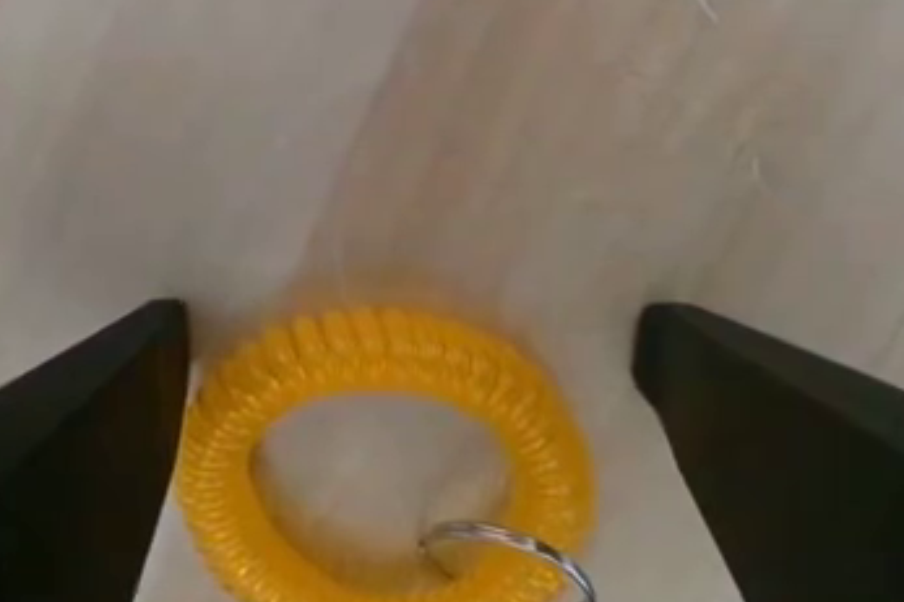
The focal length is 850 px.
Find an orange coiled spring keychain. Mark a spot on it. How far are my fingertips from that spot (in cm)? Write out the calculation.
Where the fingertips would meet: pixel (434, 343), depth ≈ 11.0 cm
Orange coiled spring keychain: pixel (363, 347), depth ≈ 8.8 cm
Ahead = object depth - fingertip depth = 8.8 - 11.0 = -2.2 cm
Right of the fingertips ≈ -0.9 cm
Down from the fingertips ≈ -0.3 cm
Straight-line distance = √(ahead² + right² + down²) = √((-2.2)² + (-0.9)² + (-0.3)²) = 2.4 cm
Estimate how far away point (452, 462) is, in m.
0.10
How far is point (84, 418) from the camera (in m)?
0.07
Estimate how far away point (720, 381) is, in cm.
8.0
